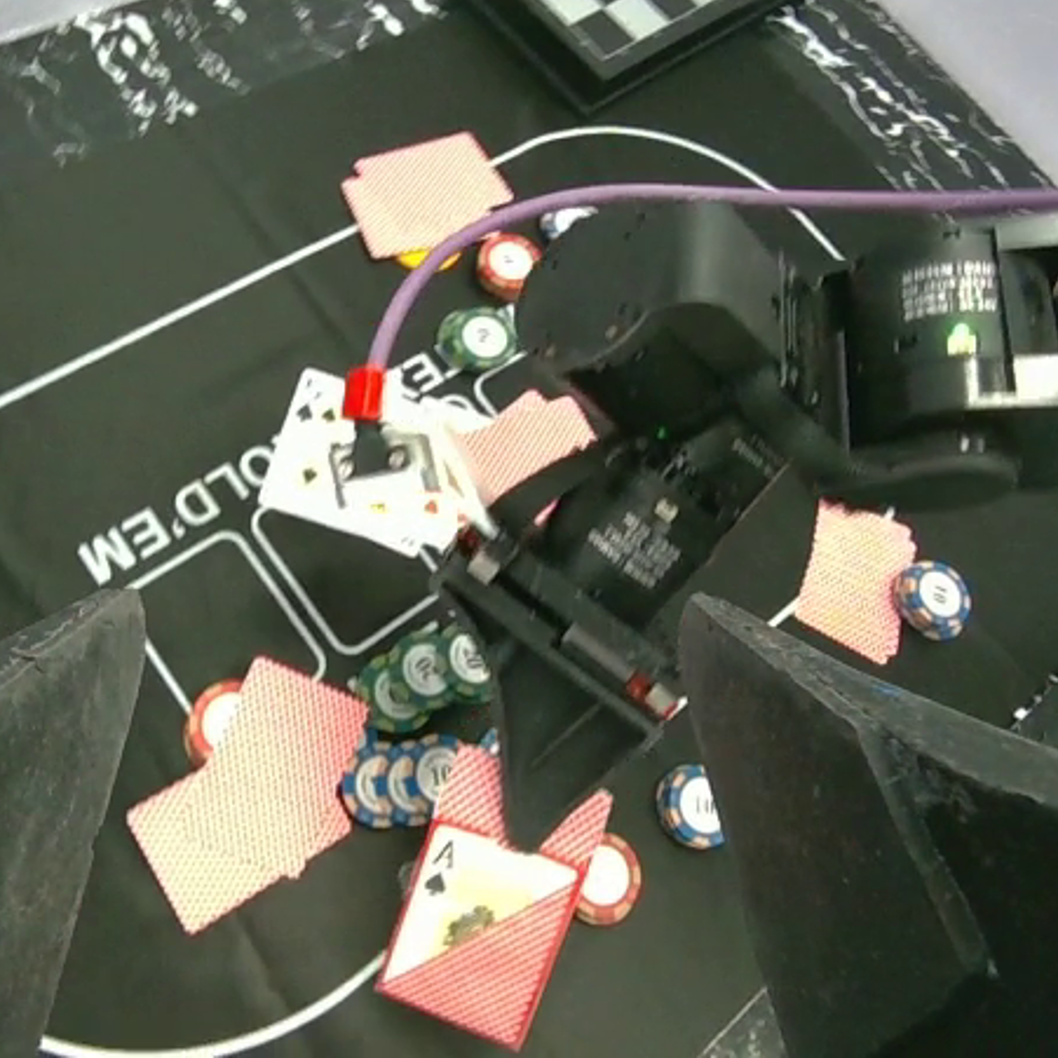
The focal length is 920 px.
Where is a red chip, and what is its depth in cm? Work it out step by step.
Pixel: (613, 880)
Opposite edges: (599, 925), (626, 842)
Apparent size = sqrt((626 - 599)^2 + (925 - 842)^2) = 87 px
Actual size: about 4.1 cm
Distance = focal length * actual size / apparent size = 920 * 4.1 / 87 = 43.4 cm
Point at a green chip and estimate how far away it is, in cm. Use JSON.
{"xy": [477, 341], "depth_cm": 54.6}
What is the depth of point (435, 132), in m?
0.62
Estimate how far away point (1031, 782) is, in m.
0.07
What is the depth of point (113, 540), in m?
0.47
